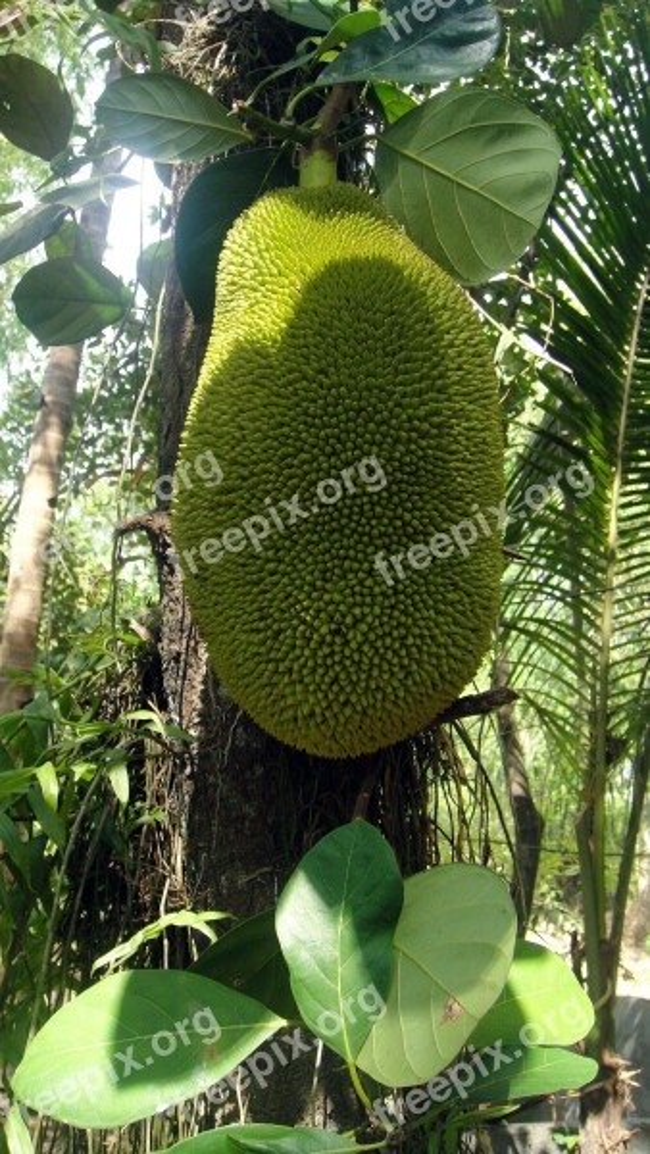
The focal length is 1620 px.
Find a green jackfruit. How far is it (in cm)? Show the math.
Position in the image: (339, 477)
Edge pixels: (327, 189), (350, 754)
Size in pixels = √((350 - 327)² + (754 - 189)²) = 565 px
Actual size ≈ 43.1 cm
Depth = focal length × actual size / size in pixels = 1620 × 43.1 / 565 = 123.6 cm
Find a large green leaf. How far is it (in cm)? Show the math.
Position in the image: (139, 1047)
Edge pixels: (14, 1087), (264, 1006)
Size in pixels = √((264 - 14)² + (1087 - 1006)²) = 263 px
Actual size ≈ 16.7 cm
Depth = focal length × actual size / size in pixels = 1620 × 16.7 / 263 = 102.9 cm
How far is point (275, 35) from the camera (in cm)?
147.2
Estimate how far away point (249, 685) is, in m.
1.23
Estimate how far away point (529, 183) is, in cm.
133.9
